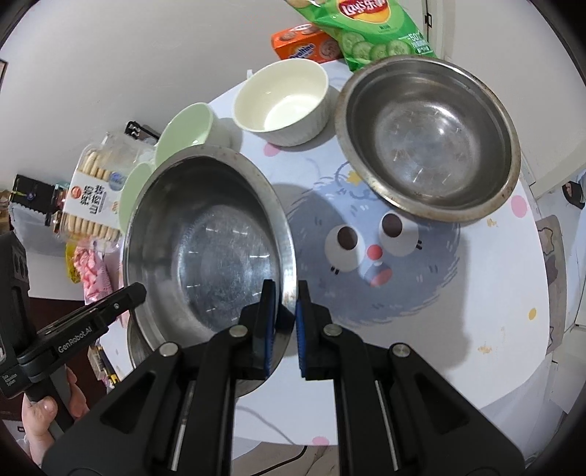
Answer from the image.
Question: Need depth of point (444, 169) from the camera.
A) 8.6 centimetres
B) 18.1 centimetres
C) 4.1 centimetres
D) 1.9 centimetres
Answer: B)

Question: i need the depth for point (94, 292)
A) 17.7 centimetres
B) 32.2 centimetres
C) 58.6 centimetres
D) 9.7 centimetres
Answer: B)

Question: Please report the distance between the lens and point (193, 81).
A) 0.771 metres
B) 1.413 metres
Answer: A)

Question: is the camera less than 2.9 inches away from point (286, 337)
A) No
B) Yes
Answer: A)

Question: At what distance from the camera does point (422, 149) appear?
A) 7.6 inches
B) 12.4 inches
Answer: A)

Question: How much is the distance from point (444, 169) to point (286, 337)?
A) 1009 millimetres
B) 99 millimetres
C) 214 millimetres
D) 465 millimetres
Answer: C)

